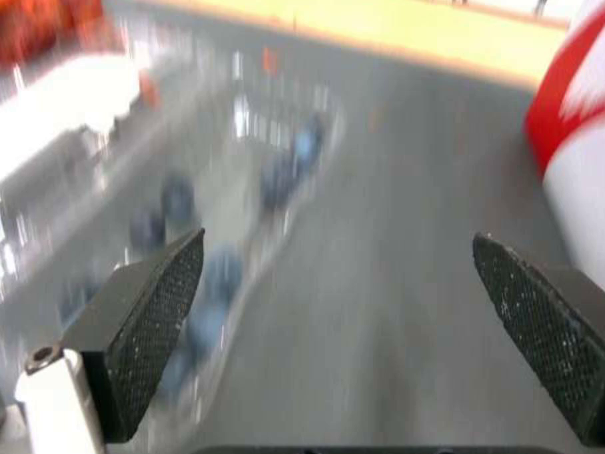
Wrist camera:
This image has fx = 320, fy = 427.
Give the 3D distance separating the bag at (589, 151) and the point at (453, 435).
Roughly 15.7cm

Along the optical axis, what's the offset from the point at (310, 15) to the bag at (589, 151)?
Roughly -21.6cm

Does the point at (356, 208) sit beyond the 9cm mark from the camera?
Yep

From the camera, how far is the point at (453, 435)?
Roughly 14.0cm

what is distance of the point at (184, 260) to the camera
Roughly 10.5cm

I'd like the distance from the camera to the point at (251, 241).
Roughly 19.3cm

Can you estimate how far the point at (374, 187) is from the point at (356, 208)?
Roughly 2.3cm

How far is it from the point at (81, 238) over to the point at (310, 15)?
Roughly 33.1cm

